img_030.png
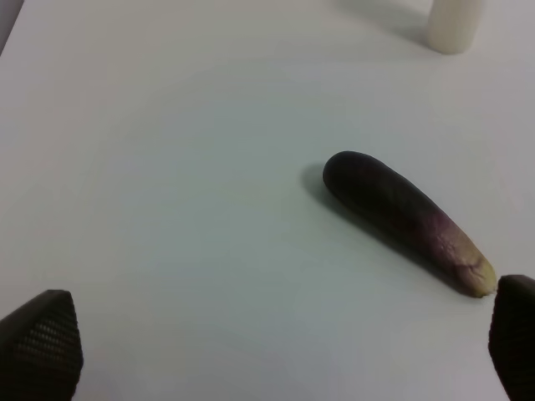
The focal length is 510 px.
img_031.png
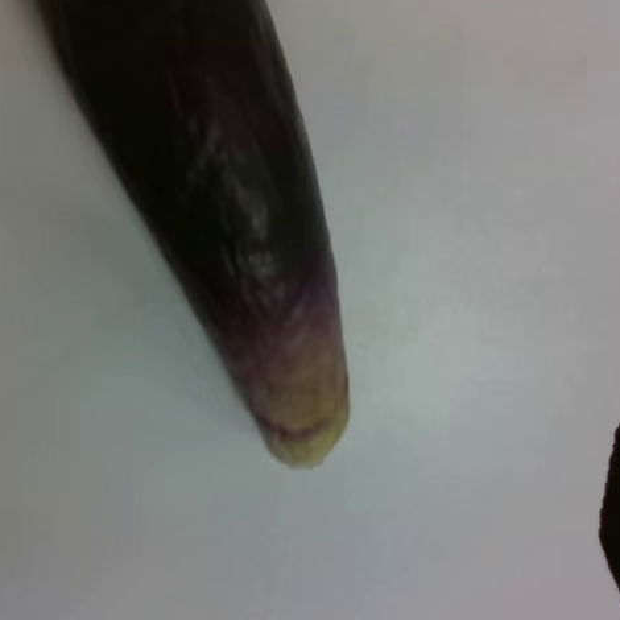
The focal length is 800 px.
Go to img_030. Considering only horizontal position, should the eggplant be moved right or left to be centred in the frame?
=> Left
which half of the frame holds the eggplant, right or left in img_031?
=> Left
